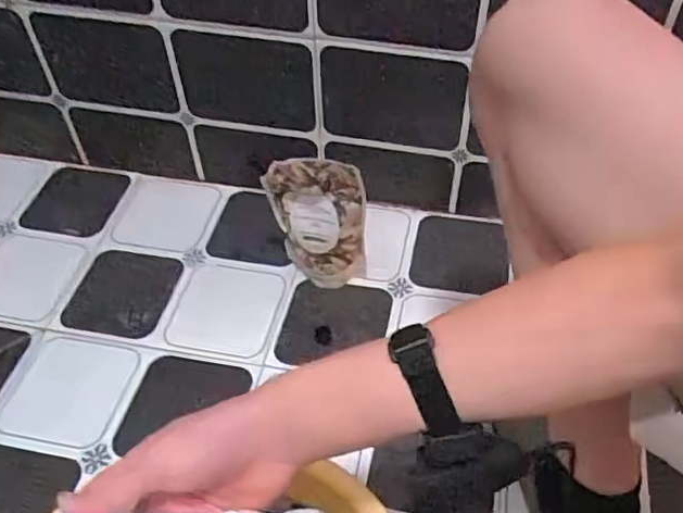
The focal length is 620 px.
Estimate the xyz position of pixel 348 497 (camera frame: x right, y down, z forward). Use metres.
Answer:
(0.006, 0.208, 0.539)

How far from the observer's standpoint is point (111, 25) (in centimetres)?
83.2

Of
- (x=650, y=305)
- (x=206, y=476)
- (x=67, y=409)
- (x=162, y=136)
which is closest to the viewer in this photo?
(x=650, y=305)

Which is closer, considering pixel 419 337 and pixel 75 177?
pixel 419 337

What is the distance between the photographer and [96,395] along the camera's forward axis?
2.539 ft

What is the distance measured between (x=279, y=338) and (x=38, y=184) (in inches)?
19.77

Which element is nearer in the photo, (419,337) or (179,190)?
(419,337)

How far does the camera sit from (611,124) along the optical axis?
0.505 metres

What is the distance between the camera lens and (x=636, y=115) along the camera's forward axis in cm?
50.1

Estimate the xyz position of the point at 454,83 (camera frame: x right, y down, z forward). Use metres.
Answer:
(0.140, -0.215, 0.768)

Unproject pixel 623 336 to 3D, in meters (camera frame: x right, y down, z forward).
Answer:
(0.153, 0.043, 0.331)

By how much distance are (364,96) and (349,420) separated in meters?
0.545

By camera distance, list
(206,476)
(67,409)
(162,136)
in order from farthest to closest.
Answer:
(162,136), (67,409), (206,476)

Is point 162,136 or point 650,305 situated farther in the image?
point 162,136

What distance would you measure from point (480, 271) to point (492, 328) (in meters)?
0.617

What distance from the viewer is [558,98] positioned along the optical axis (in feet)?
1.591

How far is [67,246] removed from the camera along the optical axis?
0.923 meters

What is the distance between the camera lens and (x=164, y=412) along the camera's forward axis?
0.762 m

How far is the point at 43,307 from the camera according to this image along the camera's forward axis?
85.9cm

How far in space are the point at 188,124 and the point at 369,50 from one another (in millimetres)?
314

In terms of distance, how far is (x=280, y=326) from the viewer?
81.5 cm

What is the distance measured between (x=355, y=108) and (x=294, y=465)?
1.846 feet

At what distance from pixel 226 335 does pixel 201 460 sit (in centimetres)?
46.1
